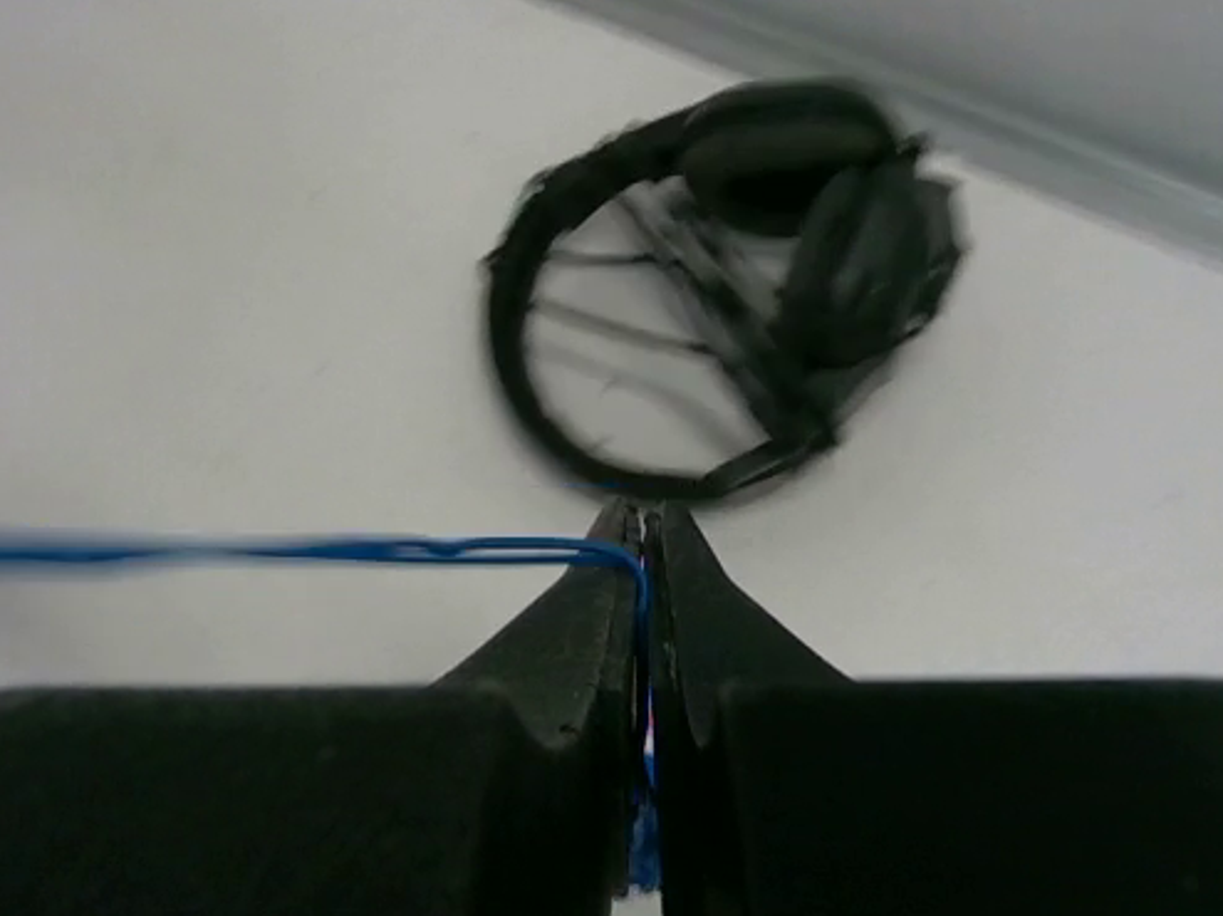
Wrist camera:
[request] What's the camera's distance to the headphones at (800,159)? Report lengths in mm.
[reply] Around 358 millimetres.
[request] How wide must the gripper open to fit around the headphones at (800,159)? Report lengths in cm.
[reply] Around 18.4 centimetres.
